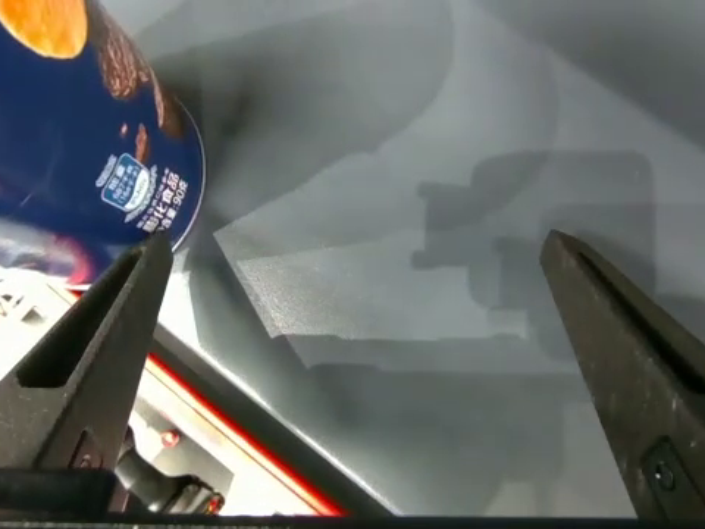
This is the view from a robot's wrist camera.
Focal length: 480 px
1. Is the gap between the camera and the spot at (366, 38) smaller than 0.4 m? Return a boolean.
true
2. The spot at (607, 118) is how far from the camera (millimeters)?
About 150 mm.
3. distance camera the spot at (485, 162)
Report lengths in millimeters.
It's 147 mm away.
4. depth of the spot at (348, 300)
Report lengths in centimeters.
I'd say 14.0 cm.
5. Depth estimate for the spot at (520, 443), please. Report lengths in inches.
5.4 in, roughly.
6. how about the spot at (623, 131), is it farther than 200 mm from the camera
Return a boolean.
false
